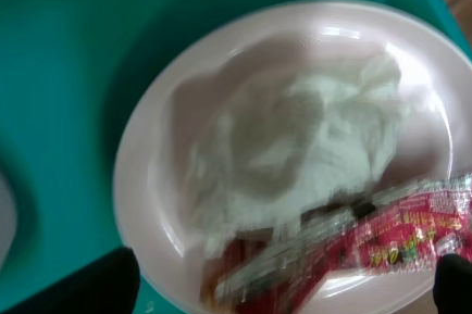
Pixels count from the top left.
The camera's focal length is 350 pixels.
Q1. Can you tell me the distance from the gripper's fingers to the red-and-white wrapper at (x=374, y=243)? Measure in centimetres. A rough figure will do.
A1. Around 9 centimetres

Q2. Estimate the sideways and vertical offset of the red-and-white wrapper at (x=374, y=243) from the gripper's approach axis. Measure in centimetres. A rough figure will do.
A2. Right: 4 centimetres; down: 5 centimetres

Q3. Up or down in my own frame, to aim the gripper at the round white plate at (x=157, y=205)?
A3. Down

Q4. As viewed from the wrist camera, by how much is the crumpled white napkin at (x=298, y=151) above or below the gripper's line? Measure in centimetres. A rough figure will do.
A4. Up: 1 centimetre

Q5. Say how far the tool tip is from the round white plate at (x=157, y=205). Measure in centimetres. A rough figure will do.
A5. Around 10 centimetres

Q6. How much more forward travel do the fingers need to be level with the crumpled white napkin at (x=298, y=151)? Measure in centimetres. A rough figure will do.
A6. Around 5 centimetres

